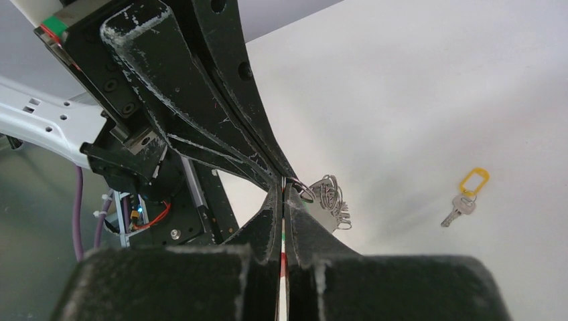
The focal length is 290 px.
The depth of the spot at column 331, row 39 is 56.6 centimetres.
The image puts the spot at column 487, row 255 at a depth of 33.8 centimetres.
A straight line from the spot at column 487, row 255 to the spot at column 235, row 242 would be 37.2 centimetres long.
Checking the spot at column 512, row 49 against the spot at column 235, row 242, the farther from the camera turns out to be the spot at column 512, row 49.
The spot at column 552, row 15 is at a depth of 51.0 centimetres.
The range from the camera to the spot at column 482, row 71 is 47.2 centimetres.
